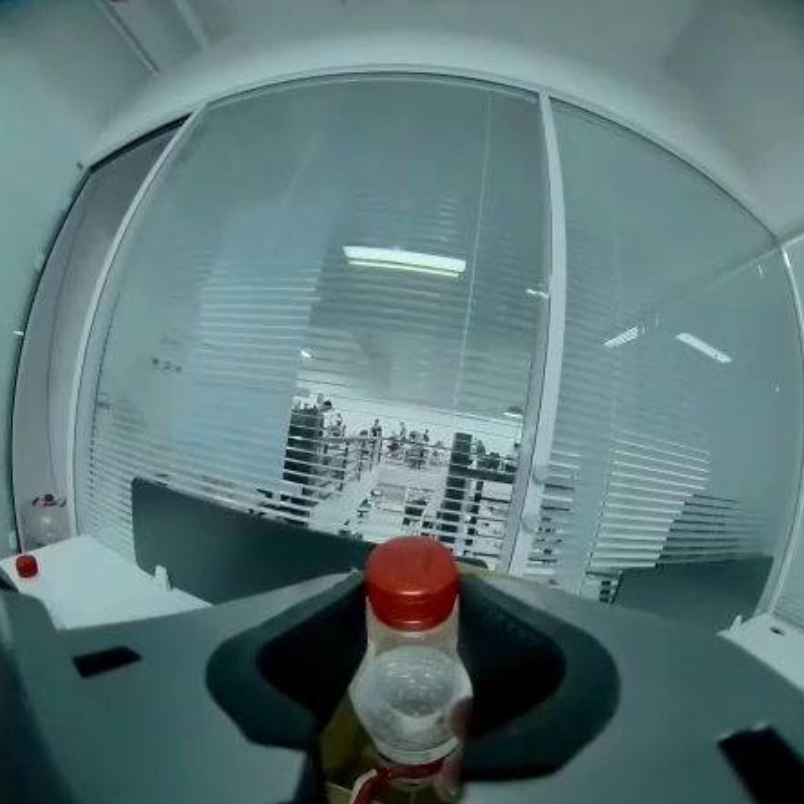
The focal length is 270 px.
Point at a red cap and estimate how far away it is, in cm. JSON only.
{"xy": [413, 582], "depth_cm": 7.9}
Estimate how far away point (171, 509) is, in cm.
47.6
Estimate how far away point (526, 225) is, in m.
0.50
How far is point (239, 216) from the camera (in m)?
0.52
